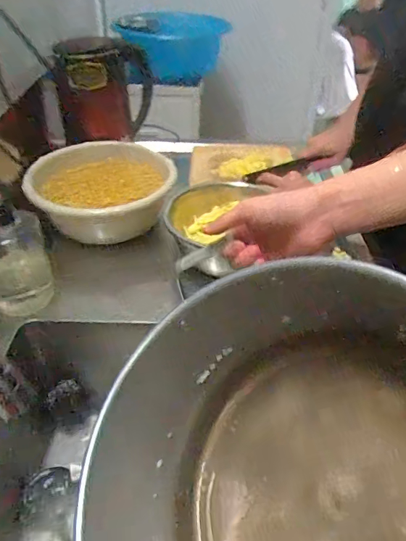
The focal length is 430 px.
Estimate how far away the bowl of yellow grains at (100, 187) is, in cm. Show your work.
Edges: (22, 182), (176, 182)
Real size ~ 29.4 cm
Size in the image = 176 - 22 = 154 px
Distance from the camera = focal length * real size / size in the image = 430 * 29.4 / 154 = 82.1 cm
